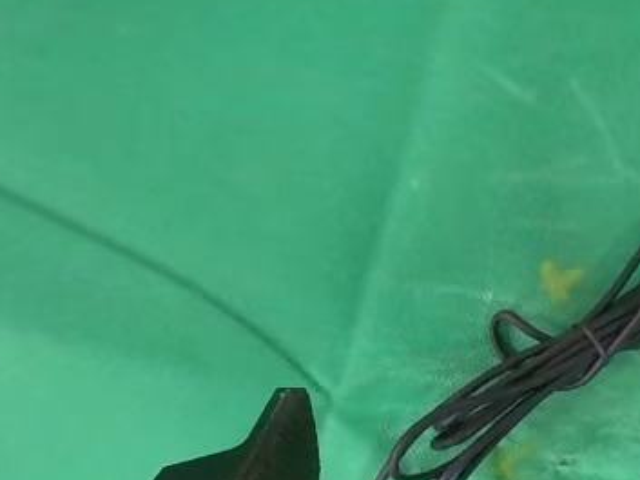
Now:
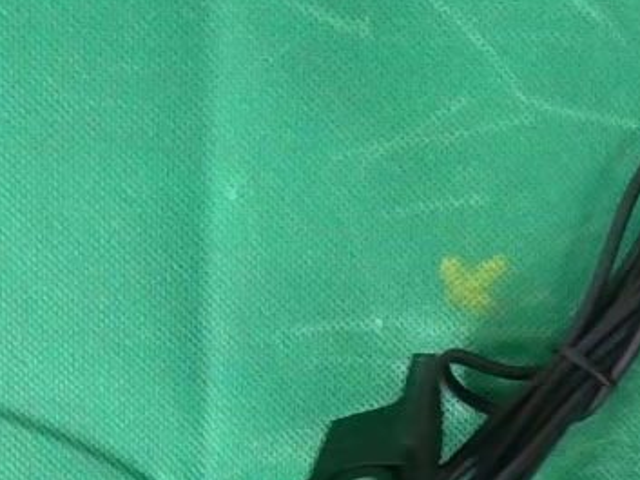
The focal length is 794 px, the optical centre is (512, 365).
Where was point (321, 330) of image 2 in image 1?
[450, 291]
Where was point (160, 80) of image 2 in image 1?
[387, 97]
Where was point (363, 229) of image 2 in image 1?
[495, 228]
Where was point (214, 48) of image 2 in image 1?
[429, 85]
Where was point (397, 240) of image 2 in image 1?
[516, 241]
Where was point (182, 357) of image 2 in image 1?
[349, 288]
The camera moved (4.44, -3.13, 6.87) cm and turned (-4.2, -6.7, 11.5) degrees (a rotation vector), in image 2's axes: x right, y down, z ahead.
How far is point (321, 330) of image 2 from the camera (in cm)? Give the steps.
Match in image 1: (450, 291)
Lens distortion: small
Without the rotation = (450, 291) rotated by (4.2, 6.7, -11.5) degrees = (523, 237)
Shift in x = 523 − 321 = 202 px
Pixels from centre = 523 − 512 = 11 px
Depth = (focal length × move right − pixels from centre × move ahead) ÷ shift = (794 × 4.44 − 11 × 6.87) ÷ 202 = (3525.36 − 75.57) ÷ 202 = 3449.79 ÷ 202 = 17.1 cm
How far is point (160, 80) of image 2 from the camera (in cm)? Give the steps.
Match in image 1: (387, 97)
Lens distortion: small
Without the rotation = (387, 97) rotated by (4.2, 6.7, -11.5) degrees = (421, 57)
Shift in x = 421 − 160 = 261 px
Pixels from centre = 421 − 512 = -91 px
Depth = (focal length × move right − pixels from centre × move ahead) ÷ shift = (794 × 4.44 − (-91) × 6.87) ÷ 261 = (3525.36 − (-625.17)) ÷ 261 = 4150.53 ÷ 261 = 15.9 cm
